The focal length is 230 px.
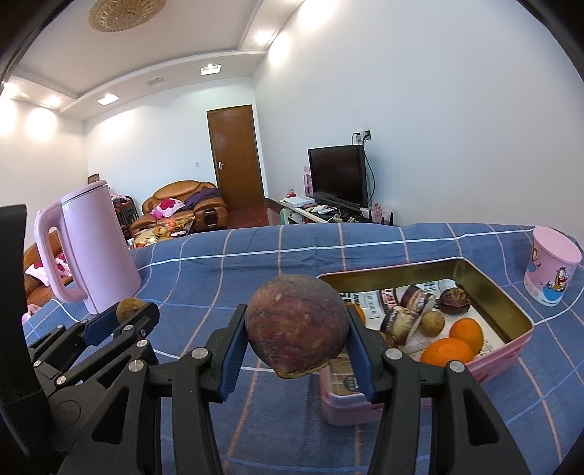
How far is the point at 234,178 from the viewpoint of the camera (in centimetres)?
410.9

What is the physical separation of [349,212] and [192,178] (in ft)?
11.015

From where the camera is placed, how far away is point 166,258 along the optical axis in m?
0.369

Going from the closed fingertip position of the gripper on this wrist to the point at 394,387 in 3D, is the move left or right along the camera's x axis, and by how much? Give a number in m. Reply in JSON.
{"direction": "right", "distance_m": 0.031}

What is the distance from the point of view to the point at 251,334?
8.9cm

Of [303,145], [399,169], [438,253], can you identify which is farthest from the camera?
[303,145]

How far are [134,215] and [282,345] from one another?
14.362 ft

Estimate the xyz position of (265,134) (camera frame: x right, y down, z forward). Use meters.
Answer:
(-0.535, -2.121, 3.656)

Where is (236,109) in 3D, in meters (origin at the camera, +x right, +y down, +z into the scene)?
(-1.136, -2.777, 3.656)

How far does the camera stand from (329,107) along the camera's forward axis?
68.29 inches

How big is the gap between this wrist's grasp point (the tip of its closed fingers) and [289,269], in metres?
0.181

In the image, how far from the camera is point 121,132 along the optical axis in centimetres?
287.1

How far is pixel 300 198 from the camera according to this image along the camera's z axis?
2.270 meters

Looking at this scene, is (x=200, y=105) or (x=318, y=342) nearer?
(x=318, y=342)

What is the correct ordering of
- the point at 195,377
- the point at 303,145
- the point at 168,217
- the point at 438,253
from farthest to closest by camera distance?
the point at 168,217 > the point at 303,145 > the point at 438,253 > the point at 195,377

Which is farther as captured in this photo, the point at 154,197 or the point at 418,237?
the point at 154,197

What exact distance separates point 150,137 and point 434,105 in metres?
4.399

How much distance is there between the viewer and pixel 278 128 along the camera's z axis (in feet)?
9.876

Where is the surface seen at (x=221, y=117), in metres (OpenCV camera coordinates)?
(-1.405, -2.576, 3.603)

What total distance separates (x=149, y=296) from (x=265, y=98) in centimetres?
394.3

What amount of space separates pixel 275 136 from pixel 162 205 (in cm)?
209.1

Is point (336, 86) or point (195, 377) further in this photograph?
point (336, 86)

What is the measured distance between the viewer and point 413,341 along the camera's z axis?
18.9 centimetres

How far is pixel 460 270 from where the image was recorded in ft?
0.778

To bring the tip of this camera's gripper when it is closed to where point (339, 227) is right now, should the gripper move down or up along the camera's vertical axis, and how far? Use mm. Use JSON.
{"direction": "up", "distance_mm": 73}

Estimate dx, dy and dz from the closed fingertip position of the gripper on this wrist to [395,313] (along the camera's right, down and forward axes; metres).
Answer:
(0.094, 0.022, 0.061)

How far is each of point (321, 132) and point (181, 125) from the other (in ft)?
9.823
